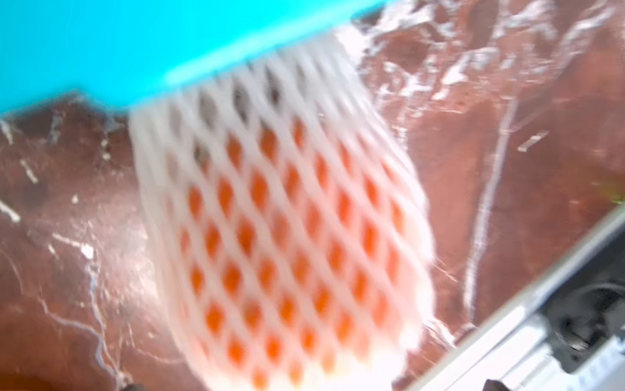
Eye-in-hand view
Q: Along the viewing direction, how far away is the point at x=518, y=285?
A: Approximately 24 centimeters.
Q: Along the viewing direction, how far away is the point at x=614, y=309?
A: Approximately 26 centimeters.
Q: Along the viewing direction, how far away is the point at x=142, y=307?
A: Approximately 16 centimeters.
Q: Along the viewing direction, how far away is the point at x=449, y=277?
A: Approximately 22 centimeters.
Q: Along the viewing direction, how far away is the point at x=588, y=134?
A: Approximately 22 centimeters.
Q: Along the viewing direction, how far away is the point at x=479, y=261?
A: Approximately 22 centimeters.
